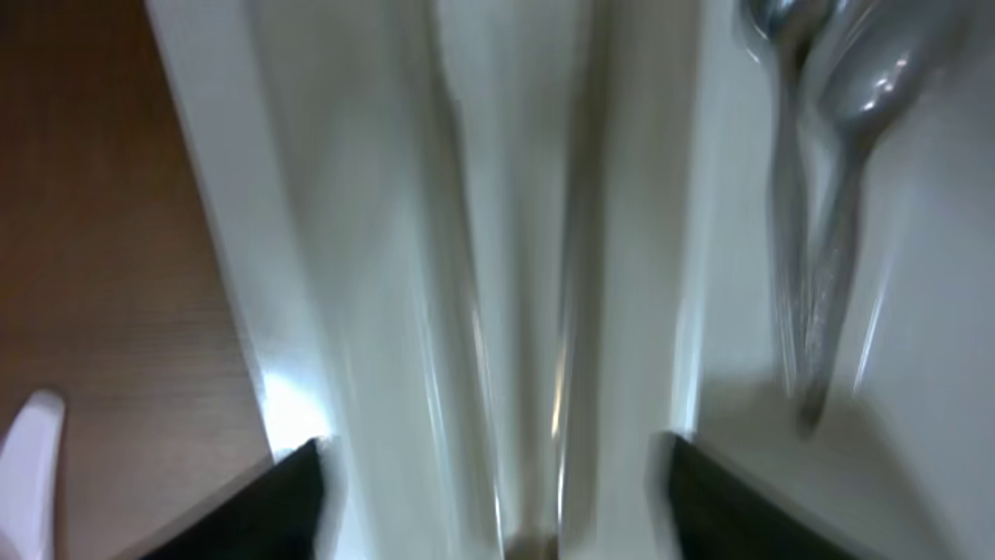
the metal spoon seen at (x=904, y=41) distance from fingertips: 13 centimetres
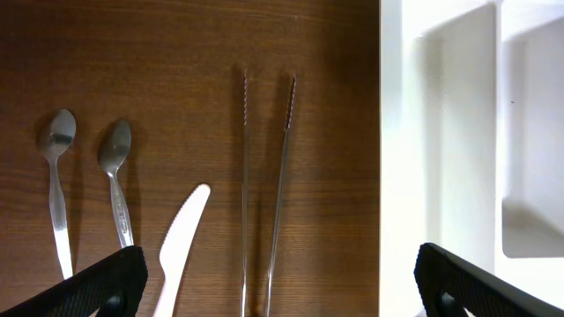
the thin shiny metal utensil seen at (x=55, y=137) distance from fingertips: 23 centimetres
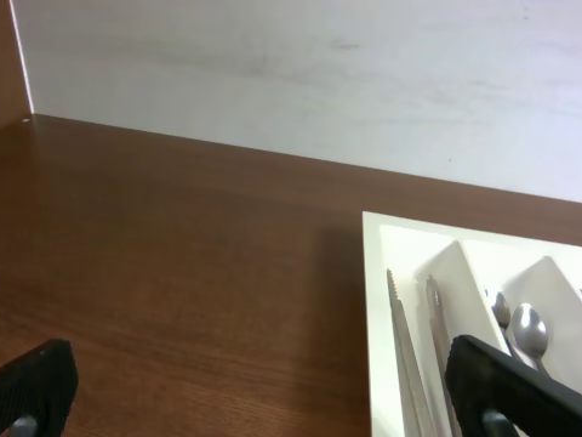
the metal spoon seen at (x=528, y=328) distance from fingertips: 33 centimetres
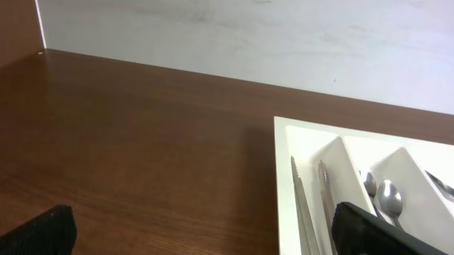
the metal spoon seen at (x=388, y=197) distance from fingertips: 33 centimetres
